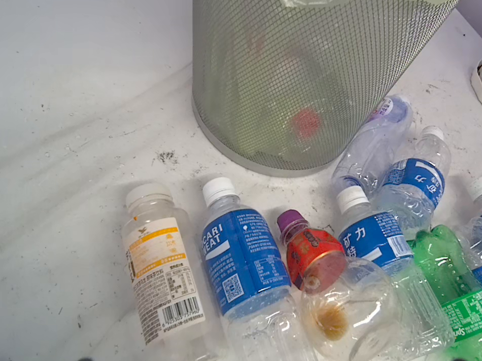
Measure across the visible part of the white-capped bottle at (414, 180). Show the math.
Real size ≈ 6.1 cm
Edge pixels: (389, 169), (442, 192)
Size in pixels = √((442 - 389)² + (192 - 169)²) = 58 px
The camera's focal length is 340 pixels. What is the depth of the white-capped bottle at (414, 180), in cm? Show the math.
Depth = focal length · real size / size in pixels = 340 · 6.1 / 58 = 35.8 cm
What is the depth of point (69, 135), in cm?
36.1
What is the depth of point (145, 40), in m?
0.460
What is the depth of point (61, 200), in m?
0.325
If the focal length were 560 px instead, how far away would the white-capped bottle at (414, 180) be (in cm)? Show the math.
Depth = focal length · real size / size in pixels = 560 · 6.1 / 58 = 58.9 cm
